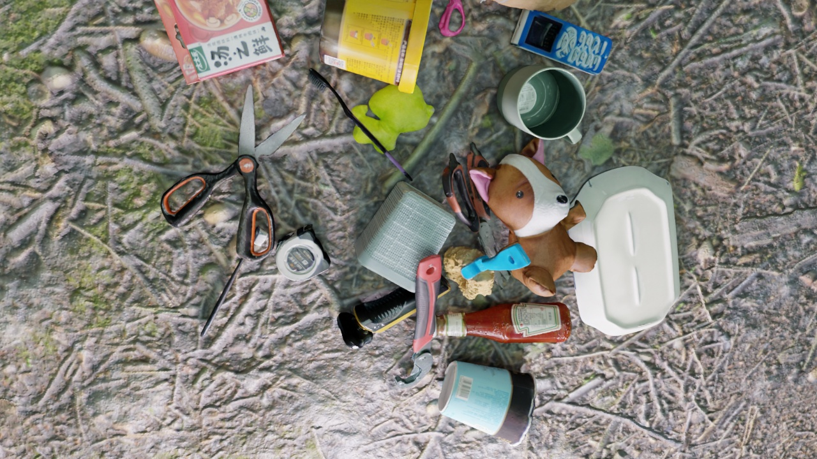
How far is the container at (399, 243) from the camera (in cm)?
76.8
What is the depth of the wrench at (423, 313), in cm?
79.3
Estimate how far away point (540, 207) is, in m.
0.703
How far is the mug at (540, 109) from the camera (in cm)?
72.6
